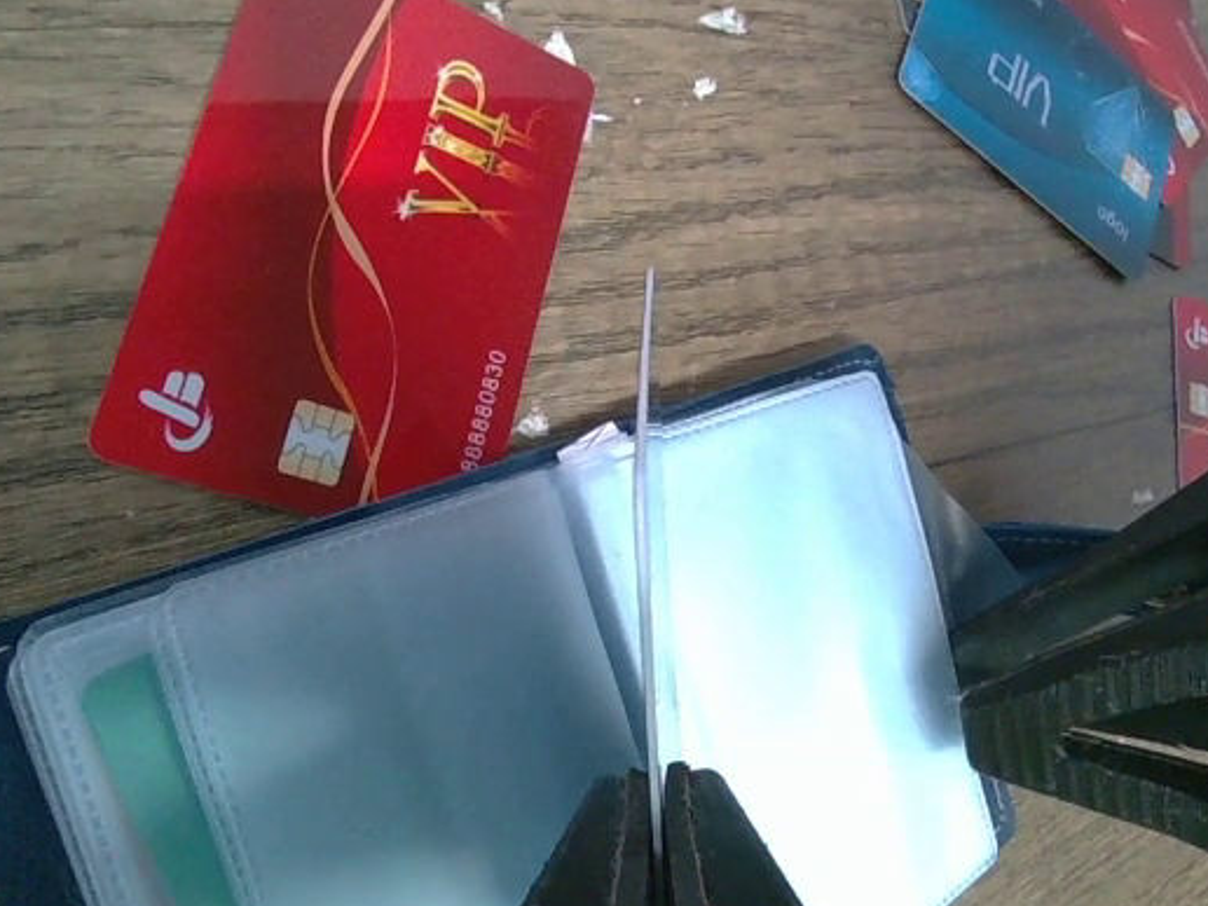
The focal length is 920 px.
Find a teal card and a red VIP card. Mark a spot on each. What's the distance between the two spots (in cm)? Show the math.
Teal card: at (1042, 87), depth: about 21.7 cm
Red VIP card: at (340, 251), depth: about 13.3 cm
Gap across the image: about 15.2 cm
Depth gap = 21.7 - 13.3 = 8.4 cm
Straight-line distance = sqrt(gap across the image^2 + depth gap^2) = sqrt(15.2^2 + 8.4^2) = 17.4 cm
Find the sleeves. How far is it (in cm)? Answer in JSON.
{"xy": [649, 509], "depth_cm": 13.9}
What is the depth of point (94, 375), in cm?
11.7
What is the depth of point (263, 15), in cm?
13.2
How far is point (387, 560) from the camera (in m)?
0.115
